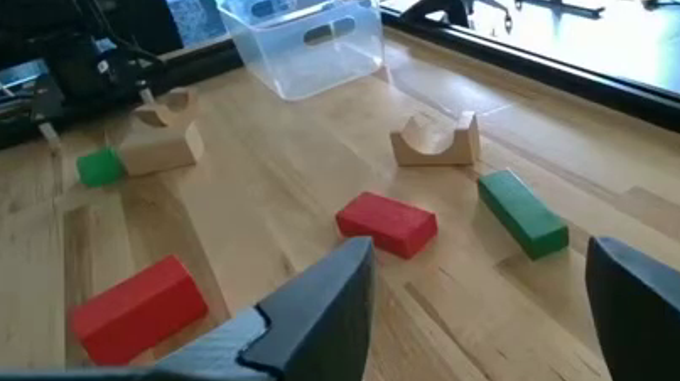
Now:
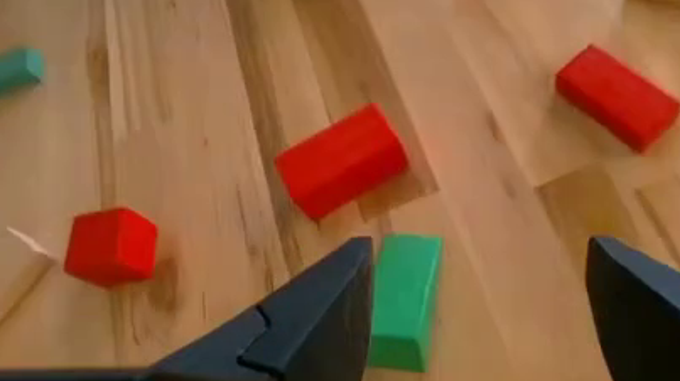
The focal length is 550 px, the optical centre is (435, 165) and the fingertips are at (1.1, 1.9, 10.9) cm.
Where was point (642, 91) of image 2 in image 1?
[401, 211]
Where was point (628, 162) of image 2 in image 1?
[399, 267]
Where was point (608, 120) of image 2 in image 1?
[378, 239]
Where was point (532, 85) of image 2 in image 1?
[321, 231]
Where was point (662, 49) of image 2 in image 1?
[424, 191]
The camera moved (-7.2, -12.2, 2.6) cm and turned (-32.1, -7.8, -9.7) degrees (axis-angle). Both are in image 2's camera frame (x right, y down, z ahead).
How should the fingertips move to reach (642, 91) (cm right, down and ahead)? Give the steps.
Same point in image 1: (401, 211)
Lens distortion: small
With the camera's turn undone = (401, 211) rotated by (32.1, 7.8, 9.7) degrees = (499, -119)
Parallax in y = -119 - 91 = -210 px
Pixels from centre = -119 - 165 = -284 px
Depth = (focal length * move down - pixels from centre * move ahead) / parallax = (550 * (-12.2) - (-284) * 2.6) / (-210) = (-6710 - (-738.4)) / (-210) = -5971.6 / (-210) = 28.4 cm
Right of the camera = (x - centre x) * depth / focal length = (642 - 435) * 28.4 / 550 = 10.7 cm
Down from the camera = (y - centre y) * depth / focal length = (91 - 165) * 28.4 / 550 = -3.8 cm
From the fingertips = (right, down, depth) - fingertips = (10.7, -3.8, 28.4) - (1.1, 1.9, 10.9) = (9.6, -5.7, 17.5) cm
Between the fingers? no
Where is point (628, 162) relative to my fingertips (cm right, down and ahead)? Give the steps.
Same point in image 1: (399, 267)
Lens distortion: small
With the camera's turn undone = (399, 267) rotated by (32.1, 7.8, 9.7) degrees = (486, -53)
Parallax in y = -53 - 162 = -215 px
Pixels from centre = -53 - 165 = -218 px
Depth = (focal length * move down - pixels from centre * move ahead) / parallax = (550 * (-12.2) - (-218) * 2.6) / (-215) = (-6710 - (-566.8)) / (-215) = -6143.2 / (-215) = 28.6 cm
Right of the camera = (x - centre x) * depth / focal length = (628 - 435) * 28.6 / 550 = 10.0 cm
Down from the camera = (y - centre y) * depth / focal length = (162 - 165) * 28.6 / 550 = -0.2 cm
From the fingertips = (right, down, depth) - fingertips = (10.0, -0.2, 28.6) - (1.1, 1.9, 10.9) = (8.9, -2.1, 17.7) cm
Between the fingers? no
